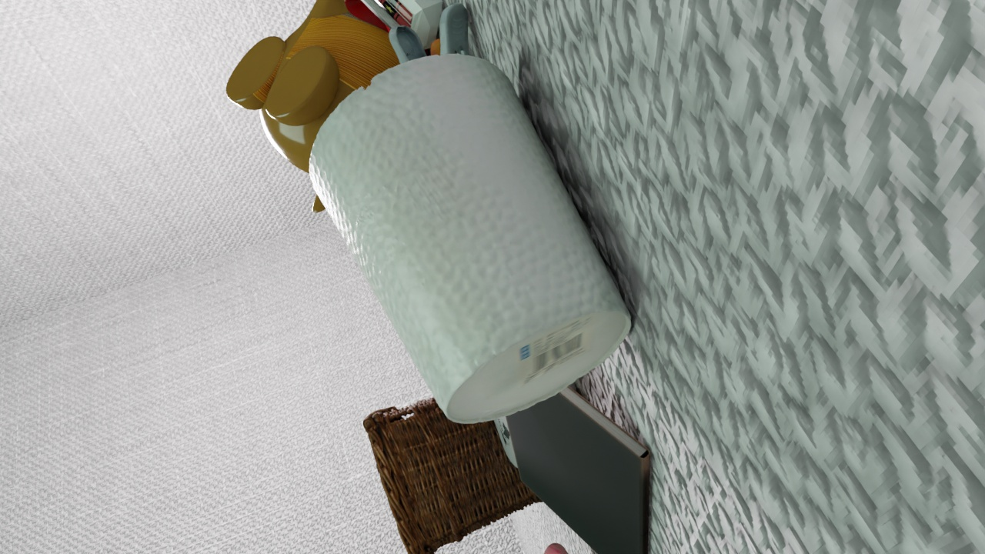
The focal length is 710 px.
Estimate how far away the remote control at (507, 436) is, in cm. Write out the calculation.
Edge pixels: (495, 429), (576, 393)
True size across the line of sight ≈ 7.7 cm
Size in the image = √((576 − 495)² + (429 − 393)²) = 89 px
Distance from the camera = focal length × true size / size in the image = 710 × 7.7 / 89 = 61.4 cm
